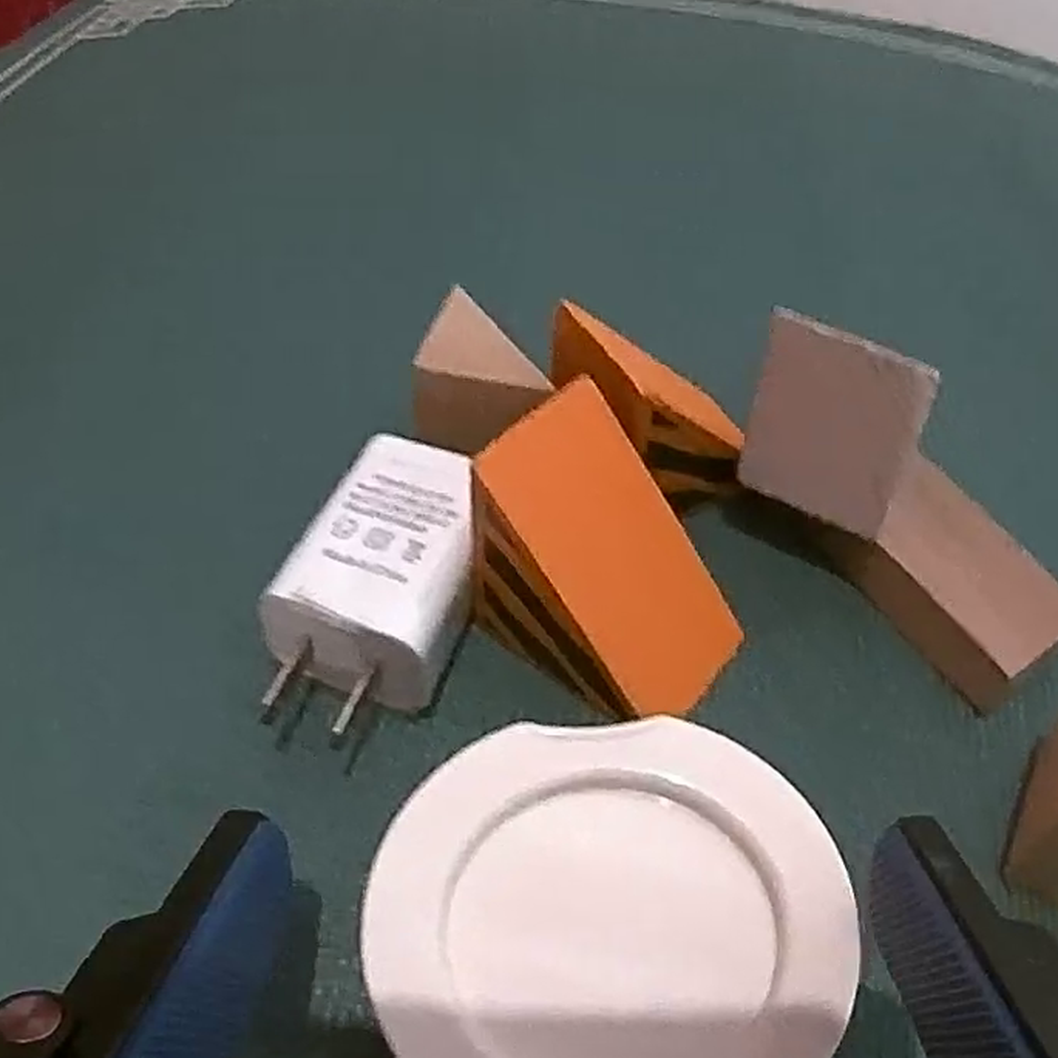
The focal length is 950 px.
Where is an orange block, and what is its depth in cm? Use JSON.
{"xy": [592, 579], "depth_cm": 15.4}
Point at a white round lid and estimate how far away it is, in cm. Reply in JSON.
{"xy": [610, 929], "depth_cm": 11.3}
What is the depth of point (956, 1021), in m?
0.083
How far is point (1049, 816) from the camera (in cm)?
13.6
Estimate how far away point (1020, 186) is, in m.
0.314
